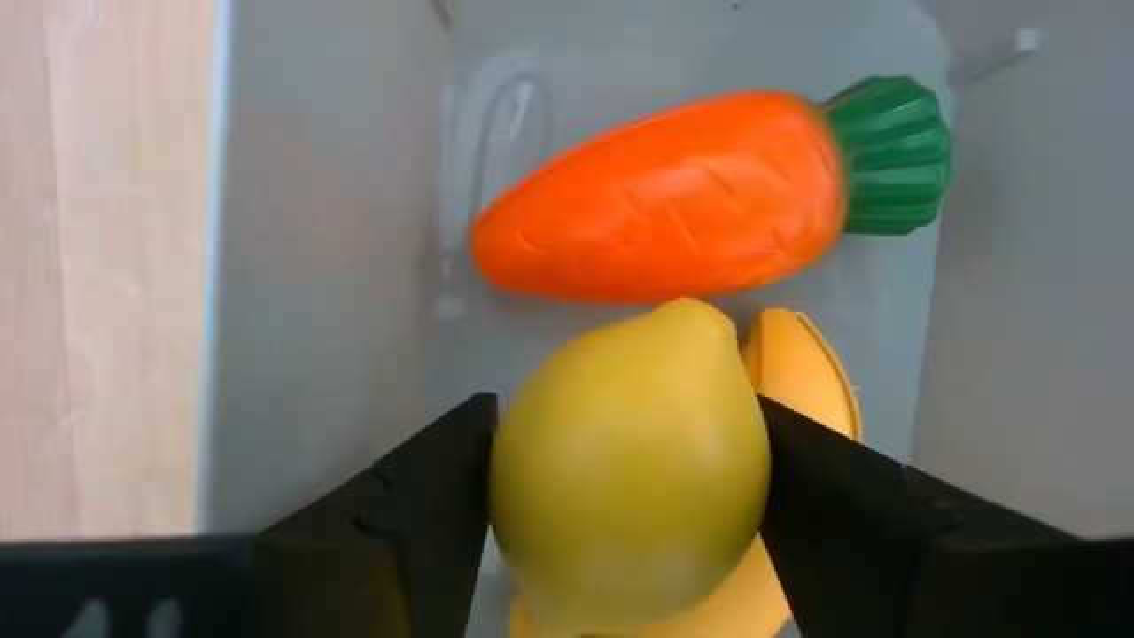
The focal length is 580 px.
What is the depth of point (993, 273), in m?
0.125
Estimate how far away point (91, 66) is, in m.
0.124
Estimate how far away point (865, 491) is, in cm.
6.9
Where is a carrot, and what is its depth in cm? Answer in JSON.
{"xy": [706, 197], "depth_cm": 9.9}
